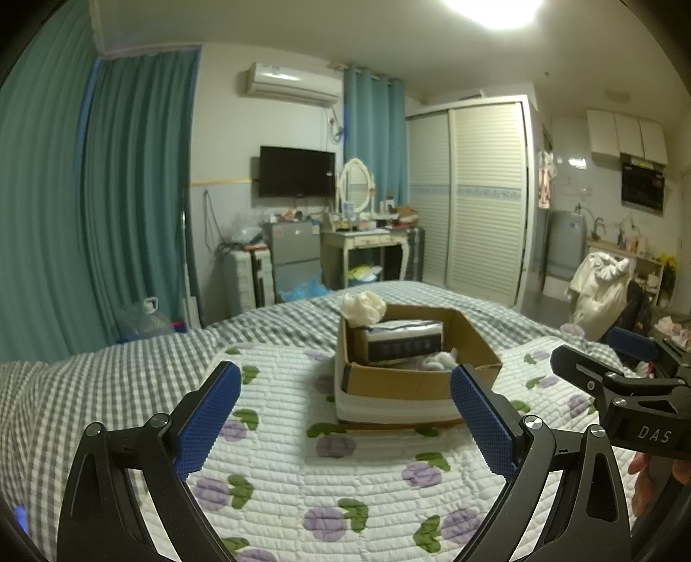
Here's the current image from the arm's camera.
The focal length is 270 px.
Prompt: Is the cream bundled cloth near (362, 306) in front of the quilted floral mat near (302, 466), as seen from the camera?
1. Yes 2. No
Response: 2.

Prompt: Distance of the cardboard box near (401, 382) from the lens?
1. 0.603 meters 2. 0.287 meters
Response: 2.

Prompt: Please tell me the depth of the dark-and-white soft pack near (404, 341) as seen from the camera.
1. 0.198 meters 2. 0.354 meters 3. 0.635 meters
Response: 2.

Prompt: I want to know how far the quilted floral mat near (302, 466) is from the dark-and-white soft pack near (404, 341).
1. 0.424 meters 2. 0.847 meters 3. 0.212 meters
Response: 3.

